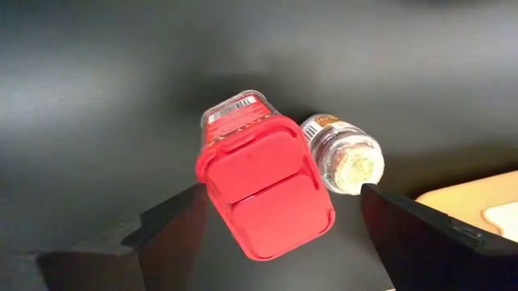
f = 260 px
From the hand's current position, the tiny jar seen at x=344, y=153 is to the right.
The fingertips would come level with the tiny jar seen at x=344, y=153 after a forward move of 3.6 cm.
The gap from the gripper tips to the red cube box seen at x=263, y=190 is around 1.0 cm.
